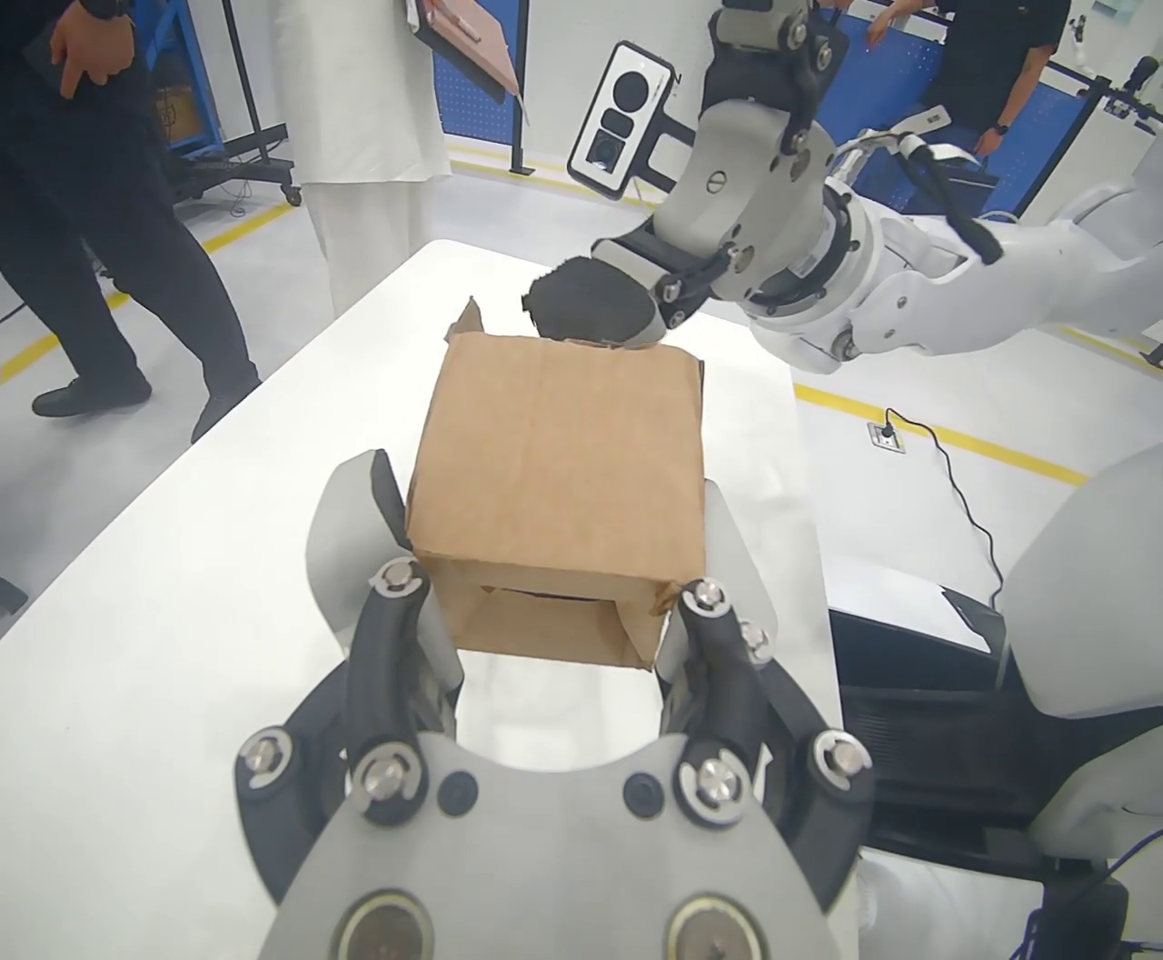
Q1. What's the depth of the carton at [559, 455] in this frame?
(A) 3 cm
(B) 11 cm
(C) 6 cm
A1. (B)

Q2. Quick check: width of the carton at [559, 455]?
(A) 7 cm
(B) 4 cm
A2. (A)

